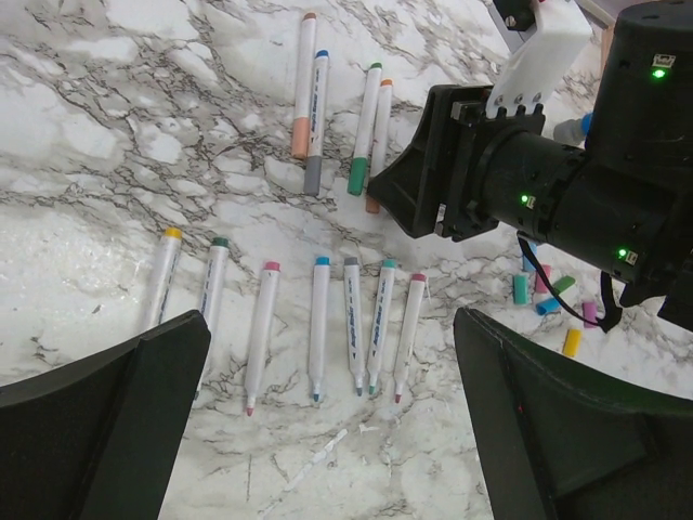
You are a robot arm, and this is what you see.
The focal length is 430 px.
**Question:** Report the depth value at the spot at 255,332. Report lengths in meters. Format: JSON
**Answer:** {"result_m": 0.309}

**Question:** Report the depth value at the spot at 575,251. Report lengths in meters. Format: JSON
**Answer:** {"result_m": 0.230}

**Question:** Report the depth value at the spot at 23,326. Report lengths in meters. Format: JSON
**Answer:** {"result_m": 0.249}

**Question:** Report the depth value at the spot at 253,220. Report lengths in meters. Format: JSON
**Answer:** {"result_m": 0.320}

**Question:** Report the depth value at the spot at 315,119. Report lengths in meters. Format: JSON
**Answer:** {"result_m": 0.341}

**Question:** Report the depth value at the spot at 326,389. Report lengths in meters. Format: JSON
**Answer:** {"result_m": 0.337}

